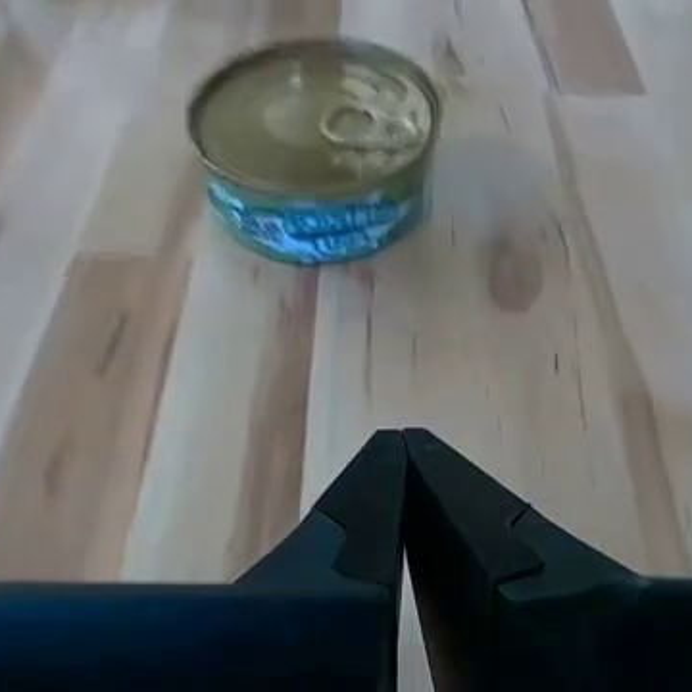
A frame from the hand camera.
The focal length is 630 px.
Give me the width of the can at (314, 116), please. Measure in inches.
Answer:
About 2.9 inches.
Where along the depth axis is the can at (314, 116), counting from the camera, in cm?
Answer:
About 20.3 centimetres.
